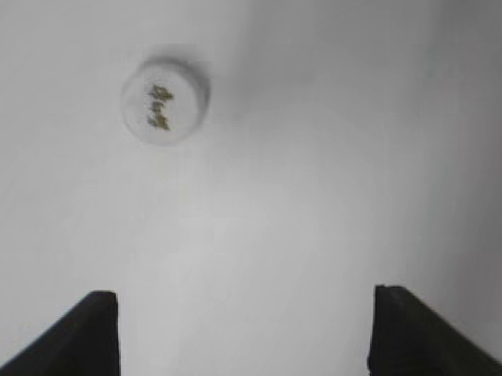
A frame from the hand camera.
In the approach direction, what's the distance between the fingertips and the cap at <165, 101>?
roughly 0.083 m
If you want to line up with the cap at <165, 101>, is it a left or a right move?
left
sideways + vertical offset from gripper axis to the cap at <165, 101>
left 0.026 m / up 0.033 m
